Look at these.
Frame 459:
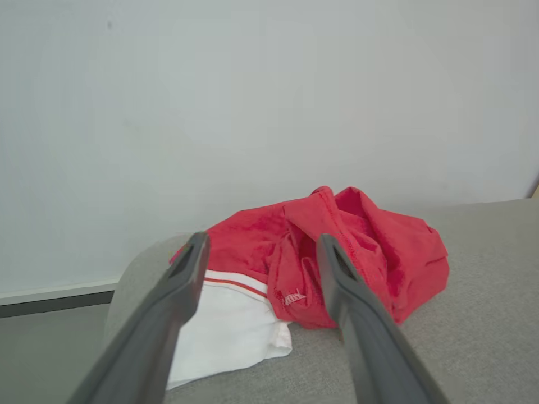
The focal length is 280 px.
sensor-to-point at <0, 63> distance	411 mm
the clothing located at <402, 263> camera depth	209 mm
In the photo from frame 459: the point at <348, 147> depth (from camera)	674 mm
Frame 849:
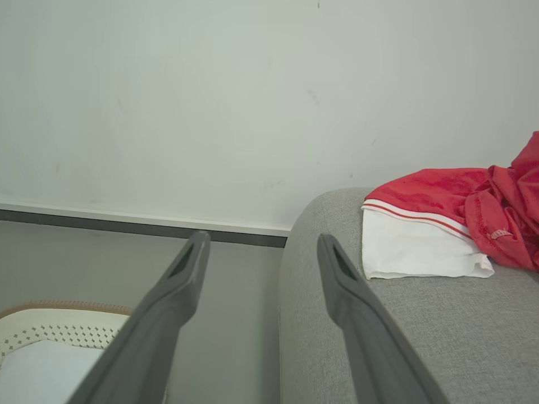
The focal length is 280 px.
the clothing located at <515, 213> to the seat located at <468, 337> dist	149 mm
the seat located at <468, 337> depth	212 mm
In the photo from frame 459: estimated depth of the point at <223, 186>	624 mm
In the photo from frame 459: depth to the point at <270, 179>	652 mm
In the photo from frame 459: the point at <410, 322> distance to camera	242 mm
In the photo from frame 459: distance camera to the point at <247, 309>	241 mm
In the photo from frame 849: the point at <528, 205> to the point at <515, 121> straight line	507 mm
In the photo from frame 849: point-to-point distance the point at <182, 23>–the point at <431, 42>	487 mm
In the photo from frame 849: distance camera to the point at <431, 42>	552 mm
